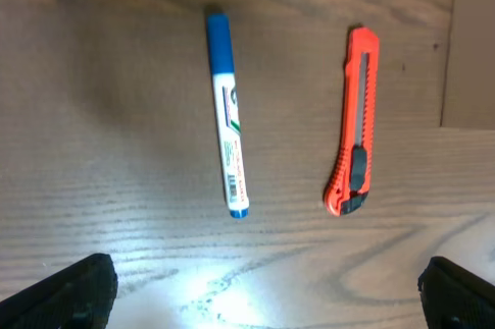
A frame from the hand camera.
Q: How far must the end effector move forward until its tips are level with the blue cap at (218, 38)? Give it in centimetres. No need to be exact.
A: 16 cm forward.
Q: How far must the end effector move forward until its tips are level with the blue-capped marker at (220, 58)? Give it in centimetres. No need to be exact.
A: 15 cm forward.
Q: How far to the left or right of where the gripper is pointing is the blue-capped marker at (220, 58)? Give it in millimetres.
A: From here, 29 mm to the left.
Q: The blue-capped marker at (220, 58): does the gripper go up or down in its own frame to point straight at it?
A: The gripper should go up.
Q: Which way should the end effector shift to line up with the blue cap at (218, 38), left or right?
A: Confirmed: left.
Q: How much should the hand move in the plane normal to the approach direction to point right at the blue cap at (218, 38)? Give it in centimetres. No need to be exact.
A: Move 3 cm to the left and 5 cm up.
